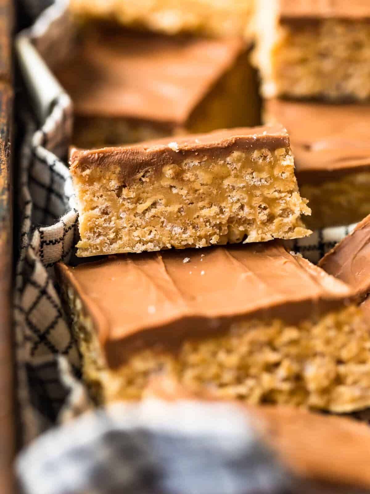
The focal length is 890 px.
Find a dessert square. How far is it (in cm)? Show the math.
Pixel: (188, 192)
Edges: (78, 202), (295, 182)
Size in pixels = √((295 − 78)² + (202 − 182)²) = 218 px
True size ≈ 5.1 cm
Depth = focal length × true size / size in pixels = 890 × 5.1 / 218 = 20.8 cm
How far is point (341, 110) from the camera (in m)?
0.273
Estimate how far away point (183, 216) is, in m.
0.209
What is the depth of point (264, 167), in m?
0.207
